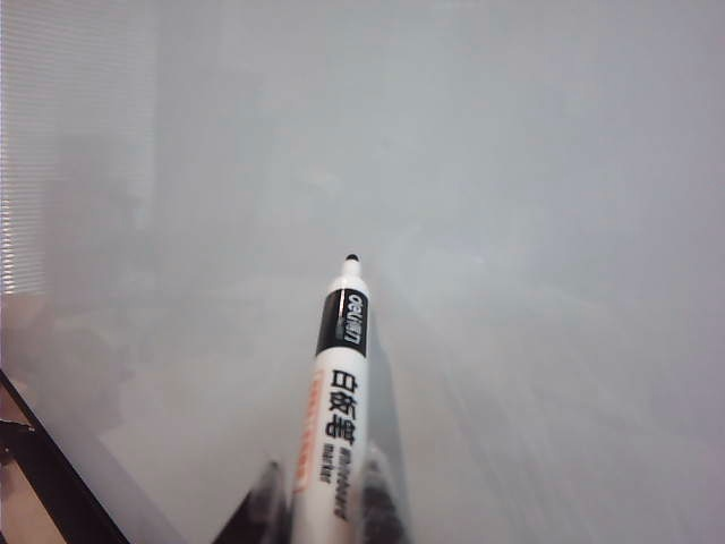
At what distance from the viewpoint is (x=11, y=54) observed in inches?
23.09

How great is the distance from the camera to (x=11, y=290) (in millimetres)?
653

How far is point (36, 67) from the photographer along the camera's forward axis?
59.0 cm

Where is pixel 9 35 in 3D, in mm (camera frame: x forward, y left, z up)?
(581, 408, 267)

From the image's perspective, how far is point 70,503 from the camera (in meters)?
0.49

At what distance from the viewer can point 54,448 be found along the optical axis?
551mm

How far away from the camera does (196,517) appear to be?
34.9 cm

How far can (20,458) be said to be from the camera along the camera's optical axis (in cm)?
53.5

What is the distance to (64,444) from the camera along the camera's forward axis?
53.9 centimetres

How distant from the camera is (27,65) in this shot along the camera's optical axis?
0.59 metres
